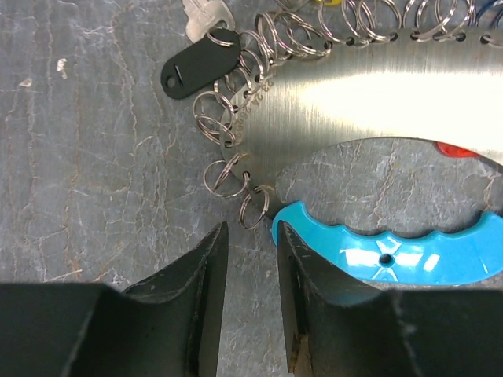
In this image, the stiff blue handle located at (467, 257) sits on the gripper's right.
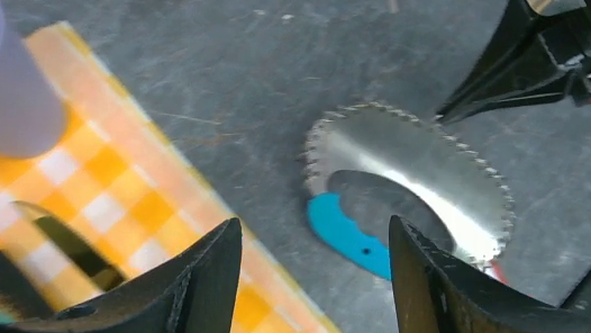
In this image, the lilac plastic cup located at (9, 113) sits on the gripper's left.
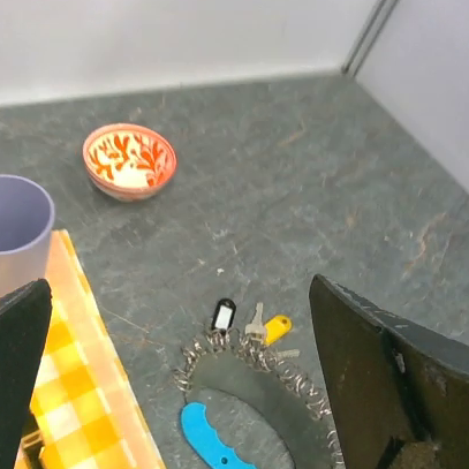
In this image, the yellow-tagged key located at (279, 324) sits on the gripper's right.
